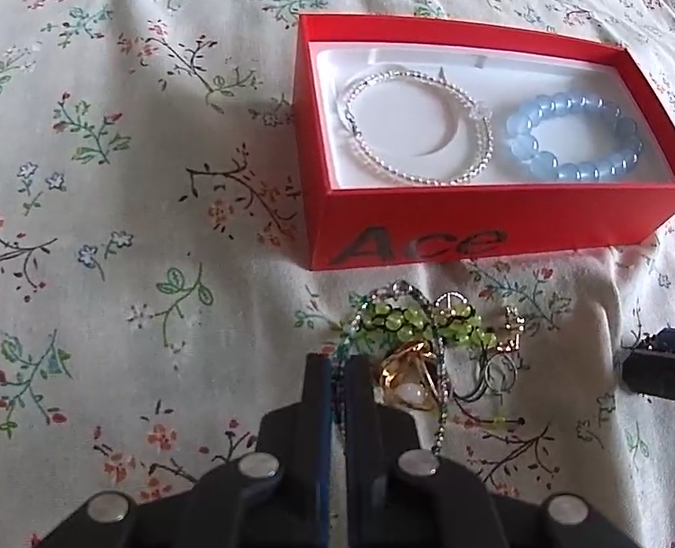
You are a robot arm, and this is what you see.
Taking the point at (61, 3) as the reference, the point at (582, 27) is farther away by 3.2in.
The photo places the point at (25, 531) at a depth of 4.9in.
Measured from the camera, the point at (346, 141) is 7.1in away.
The photo places the point at (639, 426) at a depth of 7.0in.
